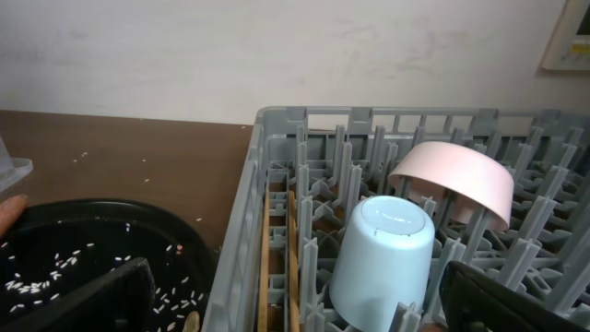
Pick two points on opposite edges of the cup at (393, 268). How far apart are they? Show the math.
Actual size ≈ 6.3 cm
Edges: (339, 252), (427, 278)
Size in the image = √((427 - 339)² + (278 - 252)²) = 92 px
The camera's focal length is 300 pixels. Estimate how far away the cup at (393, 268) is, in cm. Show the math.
Distance from the camera = focal length × actual size / size in the image = 300 × 6.3 / 92 = 20.5 cm
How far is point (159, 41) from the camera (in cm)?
59.7
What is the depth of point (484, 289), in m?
0.074
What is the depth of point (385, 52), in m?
0.557
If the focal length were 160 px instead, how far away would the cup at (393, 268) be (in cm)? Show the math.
Distance from the camera = focal length × actual size / size in the image = 160 × 6.3 / 92 = 11.0 cm
